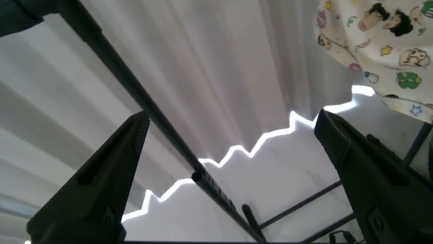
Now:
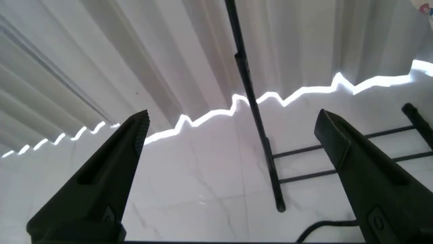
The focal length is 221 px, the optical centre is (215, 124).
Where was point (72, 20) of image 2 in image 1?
out of view
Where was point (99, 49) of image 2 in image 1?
[23, 165]
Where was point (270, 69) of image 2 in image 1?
[228, 127]
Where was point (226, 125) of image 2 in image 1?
[198, 195]
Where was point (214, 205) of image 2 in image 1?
out of view
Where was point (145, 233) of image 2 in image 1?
out of view
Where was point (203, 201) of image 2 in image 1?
out of view
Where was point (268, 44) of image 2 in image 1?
[218, 108]
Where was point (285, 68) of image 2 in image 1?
[241, 123]
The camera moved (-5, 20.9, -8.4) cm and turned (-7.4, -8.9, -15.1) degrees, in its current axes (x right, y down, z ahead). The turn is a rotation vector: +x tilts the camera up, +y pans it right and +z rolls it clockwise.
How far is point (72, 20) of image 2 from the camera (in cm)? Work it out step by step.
In image 1: out of view, so can't triangulate
Estimated depth ~ 86.5 cm
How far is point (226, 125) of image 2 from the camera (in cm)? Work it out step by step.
In image 1: (198, 195)
Lens distortion: small
With the camera's turn undone = (198, 195) rotated by (7.4, 8.9, 15.1) degrees = (218, 162)
Parallax in y = 162 - 125 = 37 px
Pixels from centre = 162 - 124 = 38 px
Depth = (focal length * move down - pixels from centre * move ahead) / parallax = (221 * 20.9 - 38 * (-8.4)) / 37 = (4618.9 - (-319.2)) / 37 = 4938.1 / 37 = 133.5 cm
